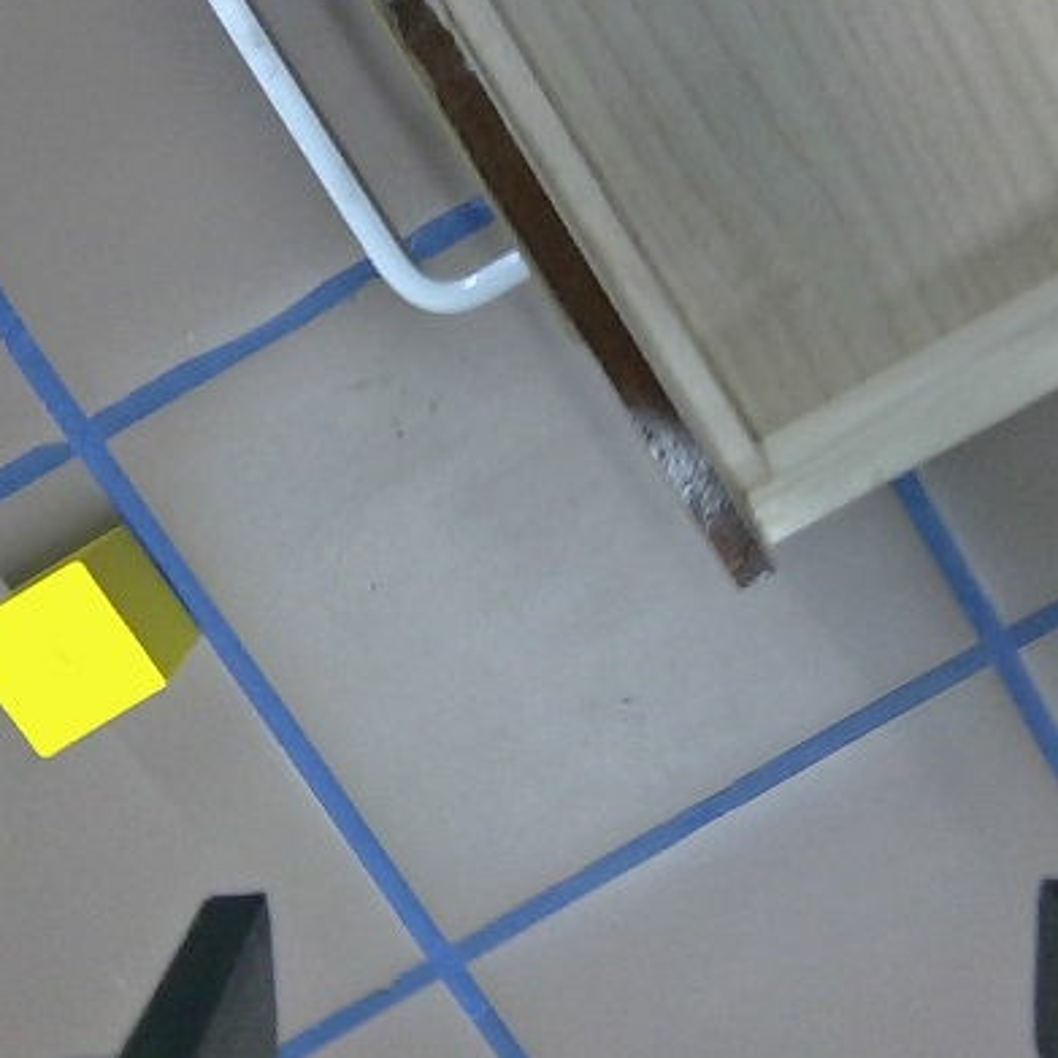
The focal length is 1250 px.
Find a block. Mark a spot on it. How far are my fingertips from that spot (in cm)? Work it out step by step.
Where the fingertips would meet: at (645, 913), depth ~ 16.0 cm
Block: at (87, 637), depth ~ 38.8 cm
Forward = object depth - fingertip depth = 38.8 - 16.0 = 22.8 cm
Right of the fingertips ~ -15.6 cm
Down from the fingertips ~ -0.3 cm
Total distance = sqrt(forward**2 + right**2 + down**2) = sqrt(22.8**2 + (-15.6)**2 + (-0.3)**2) = 27.6 cm
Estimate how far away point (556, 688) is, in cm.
45.4
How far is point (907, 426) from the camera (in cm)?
29.4
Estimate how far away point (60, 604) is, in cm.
38.6
